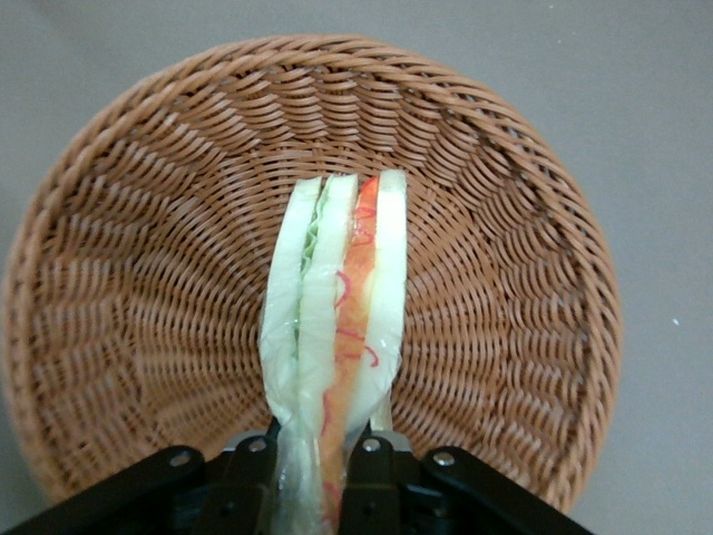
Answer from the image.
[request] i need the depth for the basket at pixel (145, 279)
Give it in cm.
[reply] 24.4 cm.
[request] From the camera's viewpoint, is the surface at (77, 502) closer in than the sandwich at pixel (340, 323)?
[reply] Yes.
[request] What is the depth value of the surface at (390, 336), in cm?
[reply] 13.4 cm.
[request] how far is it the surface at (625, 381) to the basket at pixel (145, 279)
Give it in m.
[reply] 0.290 m.
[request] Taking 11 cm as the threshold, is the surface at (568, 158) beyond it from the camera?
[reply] Yes.
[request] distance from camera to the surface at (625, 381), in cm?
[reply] 26.0 cm.
